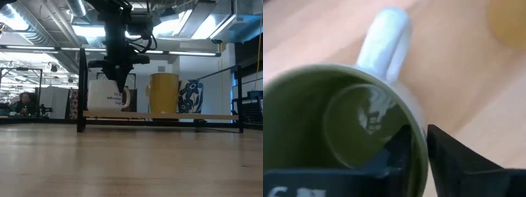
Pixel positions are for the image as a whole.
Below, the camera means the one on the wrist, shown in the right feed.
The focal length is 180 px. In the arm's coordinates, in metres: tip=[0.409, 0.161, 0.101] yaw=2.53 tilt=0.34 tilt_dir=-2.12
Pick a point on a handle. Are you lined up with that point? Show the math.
Handle: pixel (384, 40)
Going straight down, the gripper lands at: (413, 119)
Offset right in the picture ≈ -0.017 m
Offset up in the picture ≈ 0.048 m
Picture right, in the arm's axes = (cos(yaw), sin(yaw)) = (cos(2.53), sin(2.53)) = (-0.819, 0.574)
Picture up, in the arm's axes = (-sin(yaw), cos(yaw)) = (-0.574, -0.819)
Move = offset right × picture right + offset up × picture up = -0.017 × (-0.819, 0.574) + 0.048 × (-0.574, -0.819) = (-0.014, -0.049) m
Target = tip + move = (0.409, 0.161) + (-0.014, -0.049) = (0.395, 0.112) m
Distance to move = √((-0.014)² + (-0.049)²) = 0.051 m
Lined up (within 0.02 m)? 0.051 ≥ 0.02, so no
